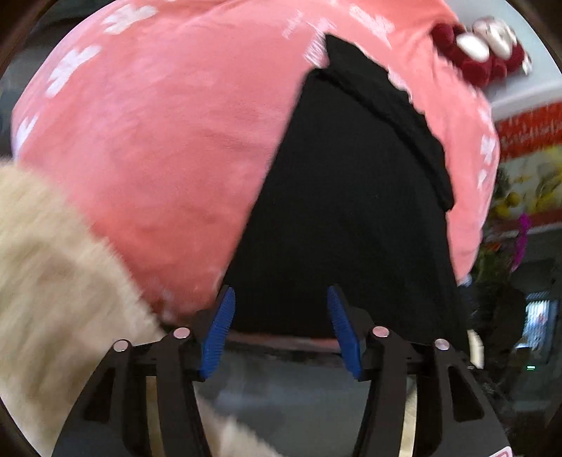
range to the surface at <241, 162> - 20.3 cm
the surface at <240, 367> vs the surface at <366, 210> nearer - the surface at <240, 367>
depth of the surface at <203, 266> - 17.9 cm
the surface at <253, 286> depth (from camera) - 19.1 cm
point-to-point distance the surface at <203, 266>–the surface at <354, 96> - 29.5 cm
